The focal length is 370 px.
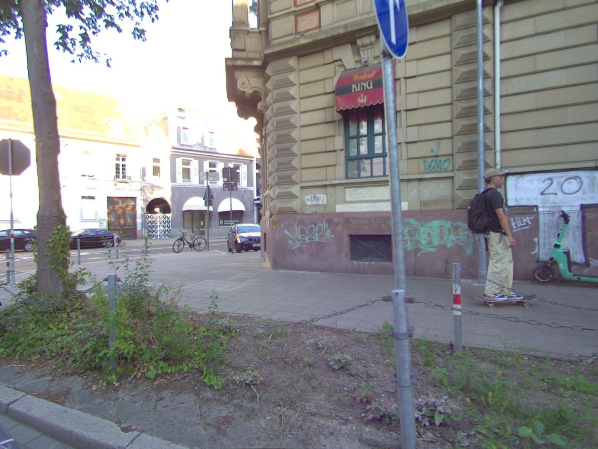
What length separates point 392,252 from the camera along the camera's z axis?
7.92 meters

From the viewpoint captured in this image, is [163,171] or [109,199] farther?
[163,171]

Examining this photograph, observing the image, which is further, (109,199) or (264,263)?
(109,199)

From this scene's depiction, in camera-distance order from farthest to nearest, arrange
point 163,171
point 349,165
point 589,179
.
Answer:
point 163,171 → point 349,165 → point 589,179

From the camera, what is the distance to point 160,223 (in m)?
33.8

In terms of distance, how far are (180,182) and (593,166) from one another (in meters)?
32.7

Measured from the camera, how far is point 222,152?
38.0 meters

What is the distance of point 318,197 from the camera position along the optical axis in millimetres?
8567

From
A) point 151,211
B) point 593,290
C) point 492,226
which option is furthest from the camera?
point 151,211

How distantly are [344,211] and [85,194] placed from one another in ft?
91.2

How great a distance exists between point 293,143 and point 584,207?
18.1 feet

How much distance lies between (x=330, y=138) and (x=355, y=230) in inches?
81.3

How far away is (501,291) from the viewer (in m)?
5.26

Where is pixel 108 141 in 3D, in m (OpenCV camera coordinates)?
(-15.74, -6.62, 29.73)

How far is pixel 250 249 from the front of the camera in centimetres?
1662

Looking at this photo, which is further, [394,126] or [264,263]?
[264,263]

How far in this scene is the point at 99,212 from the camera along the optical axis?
1174 inches

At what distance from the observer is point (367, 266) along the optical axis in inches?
312

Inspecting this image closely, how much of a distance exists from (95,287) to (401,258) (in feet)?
20.9

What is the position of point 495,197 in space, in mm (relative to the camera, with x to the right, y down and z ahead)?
(2602, -349, 5183)

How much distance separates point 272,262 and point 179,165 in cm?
2863

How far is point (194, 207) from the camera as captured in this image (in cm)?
3469

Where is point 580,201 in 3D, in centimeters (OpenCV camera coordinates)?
(472, -38, 665)
